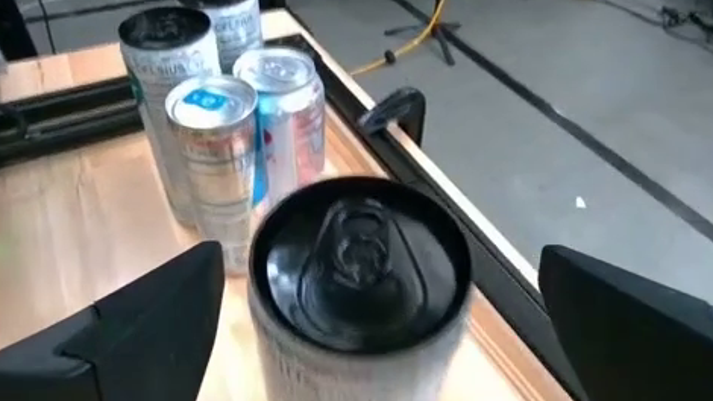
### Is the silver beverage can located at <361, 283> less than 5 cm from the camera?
No.

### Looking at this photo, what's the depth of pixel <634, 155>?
The z-distance from the camera to pixel <634, 155> is 180.2 cm.

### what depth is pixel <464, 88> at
Relative to the camera, pixel <464, 88> sits at a depth of 206.4 cm.

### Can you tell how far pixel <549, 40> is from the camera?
In this image, the depth of pixel <549, 40> is roughly 240.1 cm.

